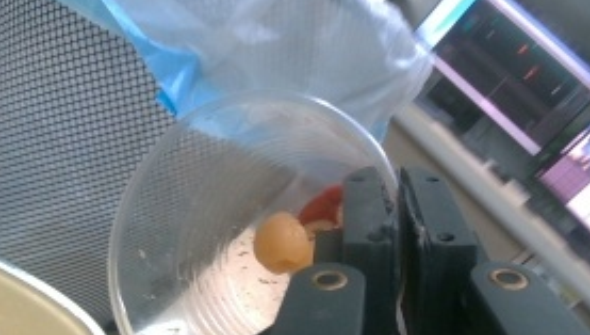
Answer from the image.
Given the bin located at (24, 131) and the point at (516, 24), return the one farther from the camera. The point at (516, 24).
Let me know the depth of the point at (177, 84). Answer in centimeters. 18 centimetres.
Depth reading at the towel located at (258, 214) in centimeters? Not visible.
